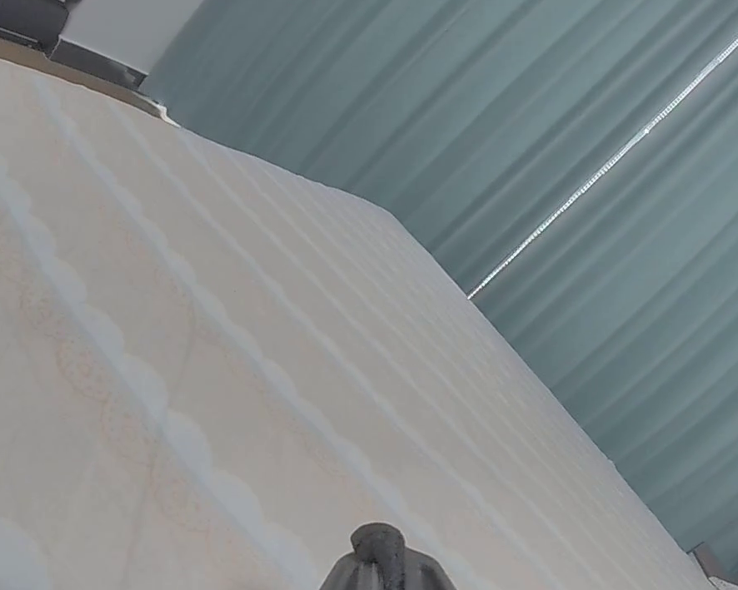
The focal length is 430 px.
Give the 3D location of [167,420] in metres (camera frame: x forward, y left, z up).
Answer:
(0.151, 0.077, -0.046)

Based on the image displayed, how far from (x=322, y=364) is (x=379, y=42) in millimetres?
1516

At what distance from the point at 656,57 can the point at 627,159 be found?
0.372 metres

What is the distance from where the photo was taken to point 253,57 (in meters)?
1.597

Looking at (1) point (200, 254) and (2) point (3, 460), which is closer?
(2) point (3, 460)

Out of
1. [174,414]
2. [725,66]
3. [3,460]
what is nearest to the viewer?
[3,460]

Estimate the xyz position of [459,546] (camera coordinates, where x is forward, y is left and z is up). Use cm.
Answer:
(22.1, -5.2, -14.5)

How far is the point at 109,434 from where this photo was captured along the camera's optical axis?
0.128m

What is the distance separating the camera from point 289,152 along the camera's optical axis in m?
1.587

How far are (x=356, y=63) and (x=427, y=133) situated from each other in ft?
1.257

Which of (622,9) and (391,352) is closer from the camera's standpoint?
(391,352)

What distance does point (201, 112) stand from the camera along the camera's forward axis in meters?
1.687

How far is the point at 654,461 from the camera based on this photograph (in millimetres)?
1250

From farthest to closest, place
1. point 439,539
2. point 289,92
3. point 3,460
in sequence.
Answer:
1. point 289,92
2. point 439,539
3. point 3,460

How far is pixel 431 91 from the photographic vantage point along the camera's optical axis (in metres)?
1.406

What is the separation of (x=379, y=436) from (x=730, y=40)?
67.06 inches

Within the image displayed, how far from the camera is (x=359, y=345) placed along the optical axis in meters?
0.337

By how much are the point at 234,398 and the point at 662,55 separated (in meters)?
1.615

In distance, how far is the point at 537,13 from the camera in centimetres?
126.4

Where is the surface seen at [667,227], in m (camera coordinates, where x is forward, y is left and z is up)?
(1.186, -0.937, 0.233)

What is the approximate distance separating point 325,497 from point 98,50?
2001mm

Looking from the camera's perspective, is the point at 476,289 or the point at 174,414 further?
the point at 476,289

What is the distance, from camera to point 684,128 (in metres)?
1.137
